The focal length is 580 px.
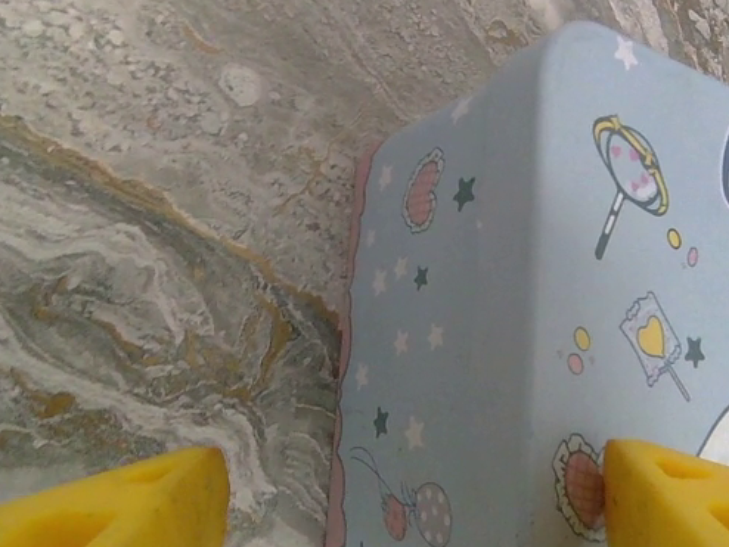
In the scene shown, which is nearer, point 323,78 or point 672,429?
point 672,429

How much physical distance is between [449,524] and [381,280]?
54mm

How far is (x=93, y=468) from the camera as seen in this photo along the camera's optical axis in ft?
0.415

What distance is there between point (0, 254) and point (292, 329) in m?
0.065

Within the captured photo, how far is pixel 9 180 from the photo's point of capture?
0.123m

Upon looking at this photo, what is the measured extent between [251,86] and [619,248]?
0.098 meters

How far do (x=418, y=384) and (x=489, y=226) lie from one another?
0.035 meters

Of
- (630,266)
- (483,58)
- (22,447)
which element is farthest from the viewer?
(483,58)

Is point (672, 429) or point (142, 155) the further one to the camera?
point (142, 155)

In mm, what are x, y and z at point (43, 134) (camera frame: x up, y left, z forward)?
(30, 68, 126)

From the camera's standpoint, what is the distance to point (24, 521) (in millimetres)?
71

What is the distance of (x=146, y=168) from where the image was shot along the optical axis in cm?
13.5

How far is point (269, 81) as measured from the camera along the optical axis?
15.0 centimetres

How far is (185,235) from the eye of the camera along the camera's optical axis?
0.138 m

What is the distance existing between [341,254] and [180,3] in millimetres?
73

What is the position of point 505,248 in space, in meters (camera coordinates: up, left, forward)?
(0.004, -0.024, 0.096)

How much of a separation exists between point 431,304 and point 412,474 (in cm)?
3.3

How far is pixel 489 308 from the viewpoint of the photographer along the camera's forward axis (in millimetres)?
97

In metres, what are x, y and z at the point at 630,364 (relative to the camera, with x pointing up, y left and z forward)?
(-0.016, -0.045, 0.096)

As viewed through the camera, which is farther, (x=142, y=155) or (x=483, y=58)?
(x=483, y=58)

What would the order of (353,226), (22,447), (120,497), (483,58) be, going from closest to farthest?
(120,497) → (22,447) → (353,226) → (483,58)

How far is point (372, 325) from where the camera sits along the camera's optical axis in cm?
13.4

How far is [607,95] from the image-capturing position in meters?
0.098
